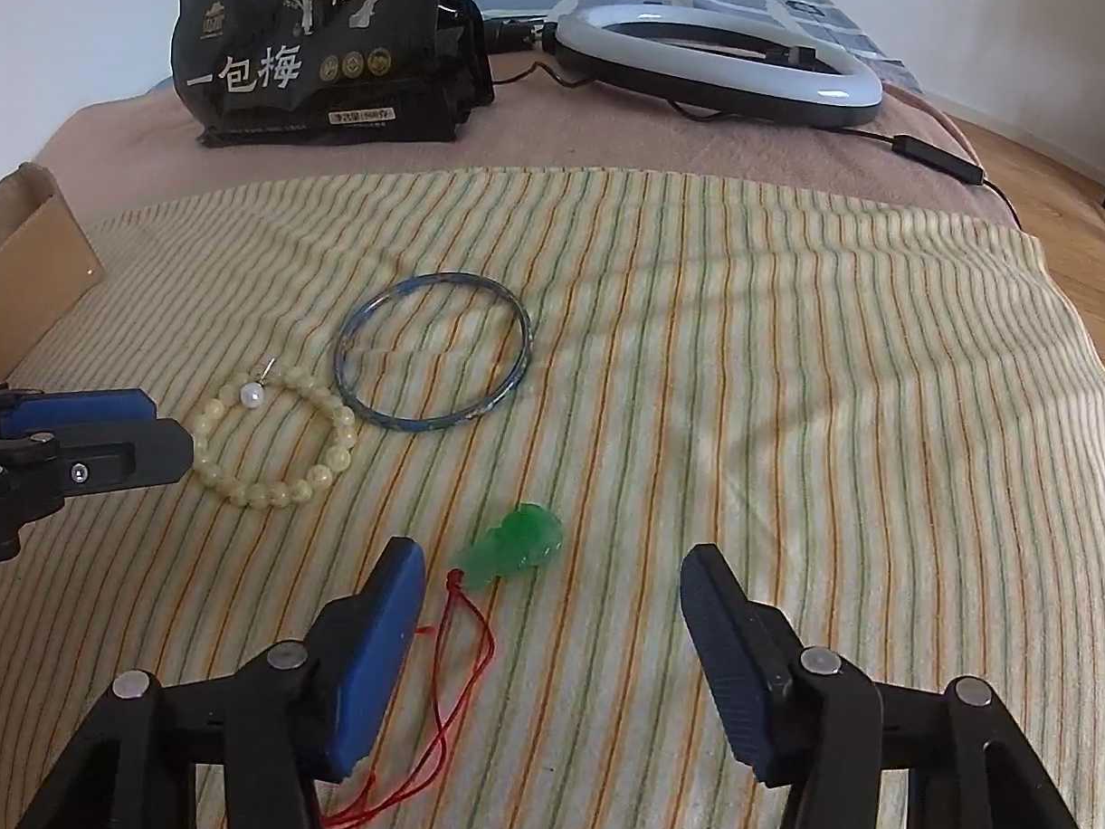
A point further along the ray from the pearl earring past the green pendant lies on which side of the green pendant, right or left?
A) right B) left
A) right
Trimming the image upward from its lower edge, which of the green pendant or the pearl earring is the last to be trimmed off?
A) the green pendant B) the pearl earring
B) the pearl earring
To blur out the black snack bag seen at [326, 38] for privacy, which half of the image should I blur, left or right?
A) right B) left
B) left
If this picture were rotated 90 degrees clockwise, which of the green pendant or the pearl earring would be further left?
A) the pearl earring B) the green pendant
B) the green pendant
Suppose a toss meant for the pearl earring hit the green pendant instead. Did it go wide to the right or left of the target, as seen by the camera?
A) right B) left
A) right
